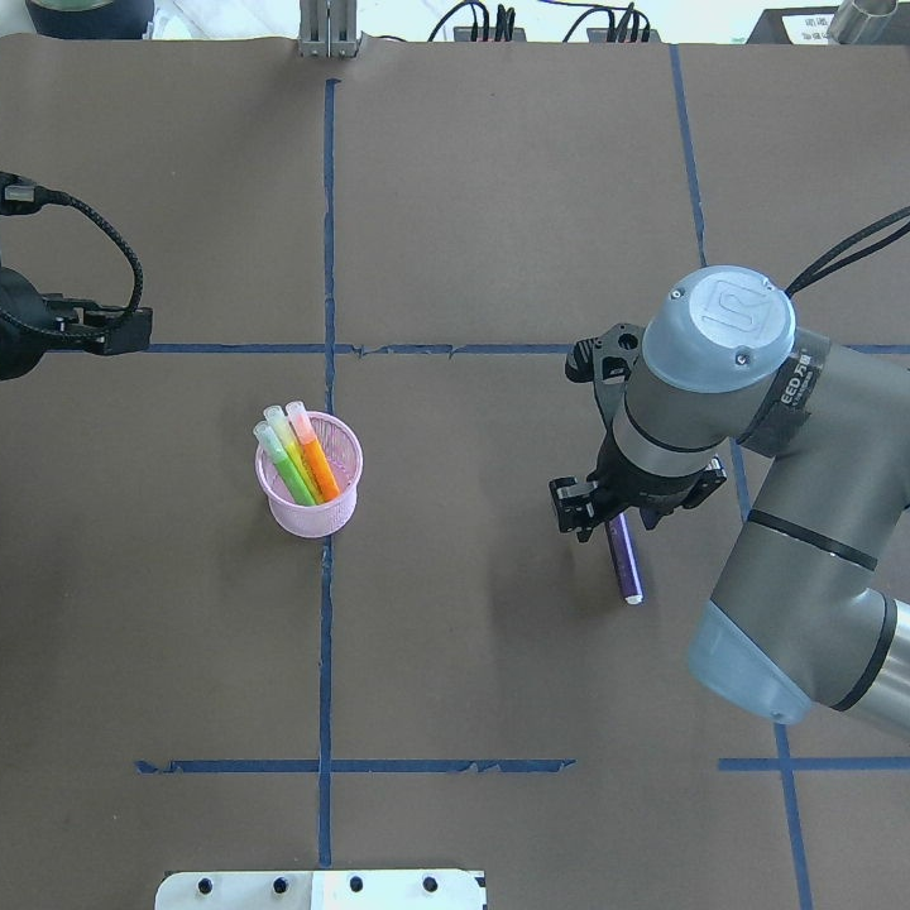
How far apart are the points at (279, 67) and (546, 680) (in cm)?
73.7
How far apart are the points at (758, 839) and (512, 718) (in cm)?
22.2
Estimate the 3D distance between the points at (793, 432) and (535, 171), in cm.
55.2
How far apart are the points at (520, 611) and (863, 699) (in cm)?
32.9
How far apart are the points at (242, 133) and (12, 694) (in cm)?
63.4
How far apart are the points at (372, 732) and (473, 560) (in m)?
0.18
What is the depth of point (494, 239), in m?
0.94
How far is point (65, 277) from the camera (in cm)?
92.7
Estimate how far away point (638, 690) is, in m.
0.78
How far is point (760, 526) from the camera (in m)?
0.53
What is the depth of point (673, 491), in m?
0.65
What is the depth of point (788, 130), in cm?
99.7
